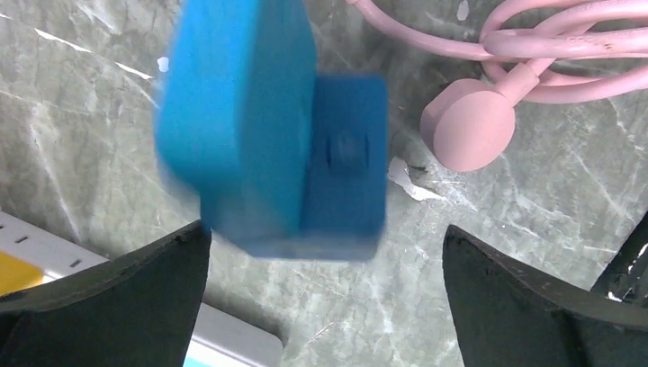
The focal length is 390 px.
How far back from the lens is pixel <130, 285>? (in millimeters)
Around 93 mm.
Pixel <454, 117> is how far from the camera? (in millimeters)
154 mm or so.
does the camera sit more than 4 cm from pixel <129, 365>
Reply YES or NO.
YES
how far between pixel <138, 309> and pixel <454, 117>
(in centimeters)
It comes to 12.7 cm.
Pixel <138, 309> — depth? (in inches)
Its depth is about 3.8 in.
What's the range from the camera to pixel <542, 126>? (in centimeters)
About 18.4 cm.
